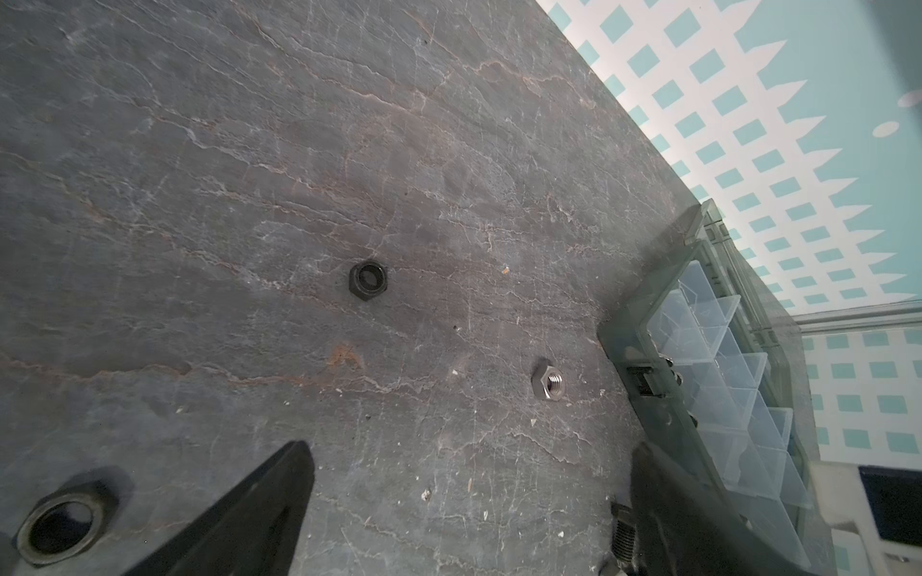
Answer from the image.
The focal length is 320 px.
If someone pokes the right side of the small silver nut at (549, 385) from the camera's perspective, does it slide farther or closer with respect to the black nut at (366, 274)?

Closer

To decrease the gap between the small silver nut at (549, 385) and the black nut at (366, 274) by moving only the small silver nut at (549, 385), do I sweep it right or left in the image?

Left

